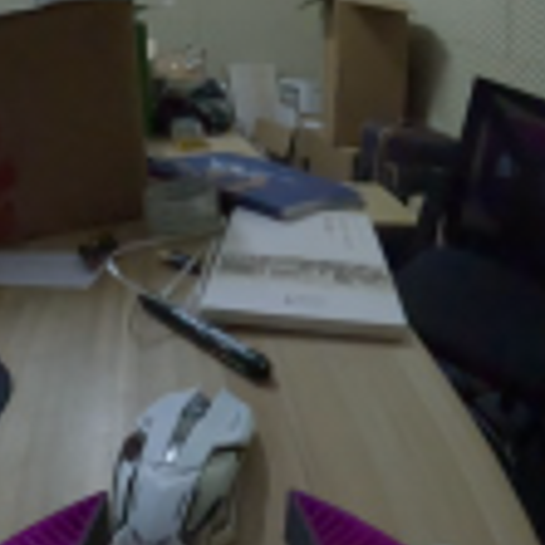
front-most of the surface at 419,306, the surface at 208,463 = The surface at 208,463
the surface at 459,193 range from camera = 119.1 cm
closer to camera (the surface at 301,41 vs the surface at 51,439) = The surface at 51,439
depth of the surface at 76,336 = 33.9 cm
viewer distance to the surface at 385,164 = 171.1 cm
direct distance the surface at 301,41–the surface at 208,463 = 394.6 cm
